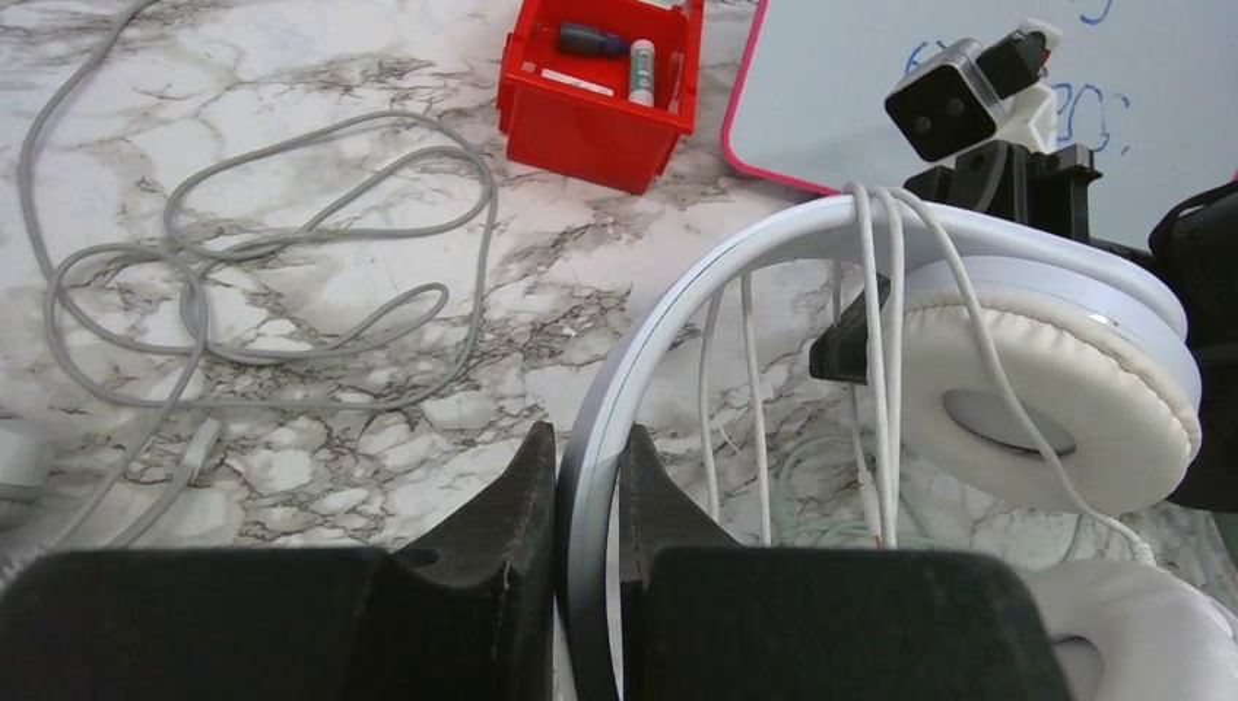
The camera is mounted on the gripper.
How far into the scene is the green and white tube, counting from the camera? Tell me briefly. Estimated at 19.4 inches.
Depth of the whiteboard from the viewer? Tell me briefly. Looks like 18.5 inches.
